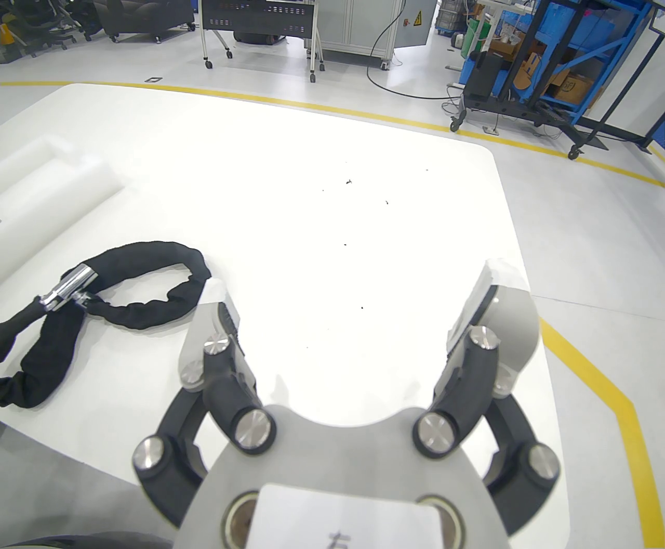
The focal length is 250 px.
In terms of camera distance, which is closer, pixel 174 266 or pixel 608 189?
pixel 174 266

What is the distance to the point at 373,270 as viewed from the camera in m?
0.304

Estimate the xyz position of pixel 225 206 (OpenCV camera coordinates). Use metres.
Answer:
(-0.163, -0.079, 0.343)

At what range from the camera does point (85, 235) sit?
11.49 inches

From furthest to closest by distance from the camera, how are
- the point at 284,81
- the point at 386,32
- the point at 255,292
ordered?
the point at 386,32 → the point at 284,81 → the point at 255,292

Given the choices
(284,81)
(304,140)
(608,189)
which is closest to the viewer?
(304,140)

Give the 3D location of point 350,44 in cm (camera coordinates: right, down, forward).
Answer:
(10.1, -235.7, 259.0)

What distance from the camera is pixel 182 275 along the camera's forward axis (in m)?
0.276

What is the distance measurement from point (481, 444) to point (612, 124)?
3.416m

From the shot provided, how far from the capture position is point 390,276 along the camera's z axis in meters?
0.301

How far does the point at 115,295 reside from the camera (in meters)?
0.254

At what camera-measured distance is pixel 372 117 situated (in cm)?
199.1

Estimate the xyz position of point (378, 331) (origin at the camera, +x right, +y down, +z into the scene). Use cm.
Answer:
(4.1, 7.3, 26.2)

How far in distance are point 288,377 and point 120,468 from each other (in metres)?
0.151

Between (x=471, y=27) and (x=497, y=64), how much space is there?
2.051 meters

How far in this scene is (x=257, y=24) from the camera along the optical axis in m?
2.020

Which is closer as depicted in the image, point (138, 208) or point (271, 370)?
point (271, 370)

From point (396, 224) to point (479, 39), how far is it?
3.612 m

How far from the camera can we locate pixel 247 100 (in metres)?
1.990

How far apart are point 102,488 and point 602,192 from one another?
2.556 m

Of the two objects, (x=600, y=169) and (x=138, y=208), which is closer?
(x=138, y=208)

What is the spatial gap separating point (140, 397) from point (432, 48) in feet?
16.089

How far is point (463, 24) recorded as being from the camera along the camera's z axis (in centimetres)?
377.3
